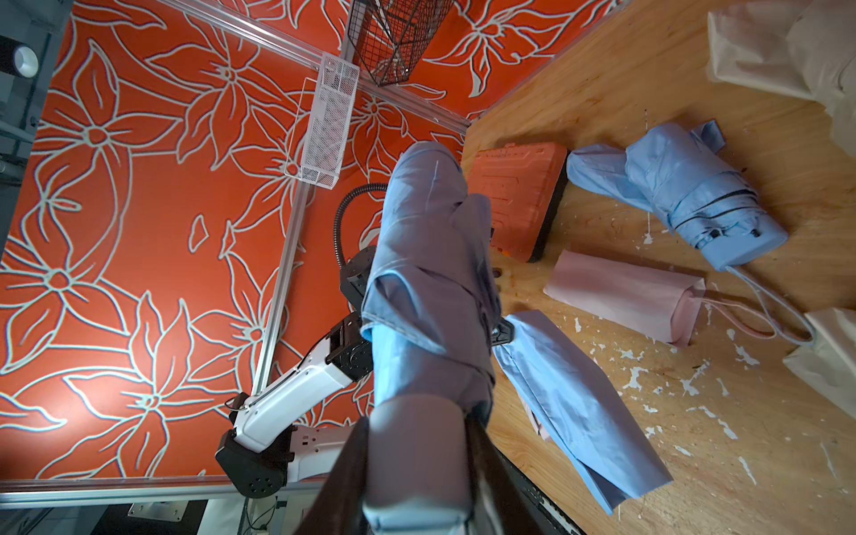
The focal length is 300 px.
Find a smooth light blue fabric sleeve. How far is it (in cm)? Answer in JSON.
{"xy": [563, 385], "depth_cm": 25.5}
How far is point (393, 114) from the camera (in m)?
0.885
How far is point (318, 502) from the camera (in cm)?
6.4
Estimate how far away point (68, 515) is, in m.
0.666
